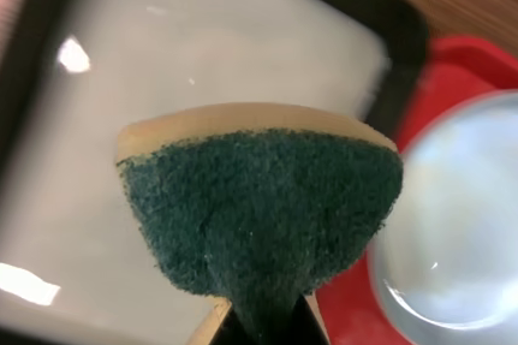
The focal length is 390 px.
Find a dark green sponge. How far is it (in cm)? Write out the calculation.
Position in the image: (262, 203)
Opposite edges: (181, 288), (297, 131)
Size in pixels = sqrt((297 - 181)^2 + (288 - 131)^2) = 195 px
True size: about 4.2 cm
Distance from the camera = focal length * true size / size in pixels = 390 * 4.2 / 195 = 8.4 cm
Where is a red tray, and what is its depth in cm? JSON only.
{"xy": [470, 70], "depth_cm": 24.5}
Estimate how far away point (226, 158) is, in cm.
7.8
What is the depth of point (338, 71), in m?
0.234
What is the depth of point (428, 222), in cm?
26.5
